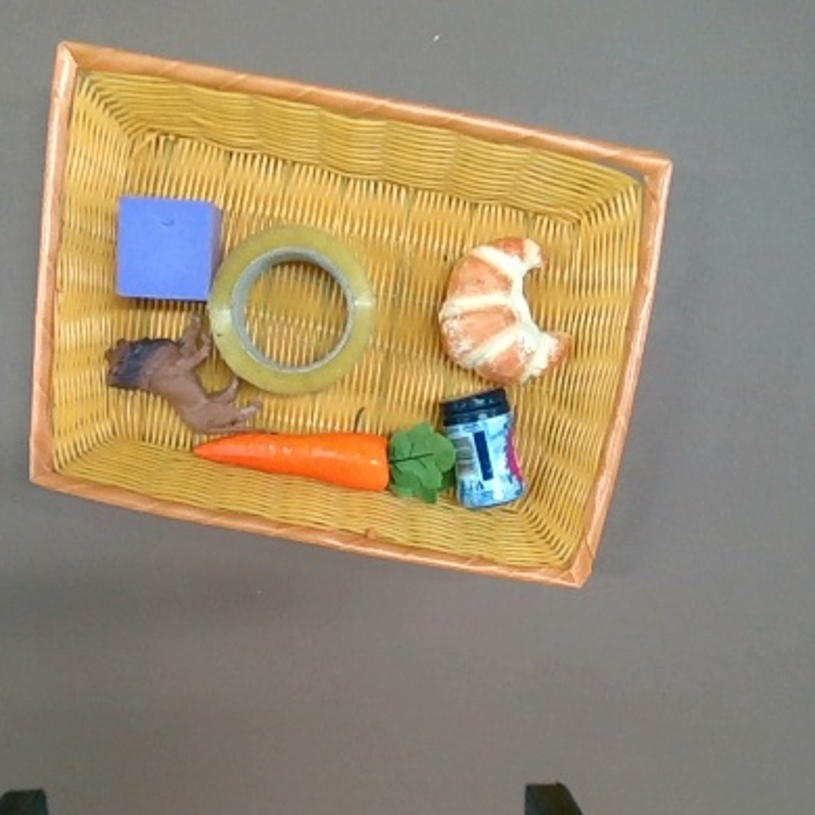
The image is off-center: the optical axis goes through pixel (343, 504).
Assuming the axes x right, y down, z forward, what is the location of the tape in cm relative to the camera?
-4.2, -17.4, 54.2

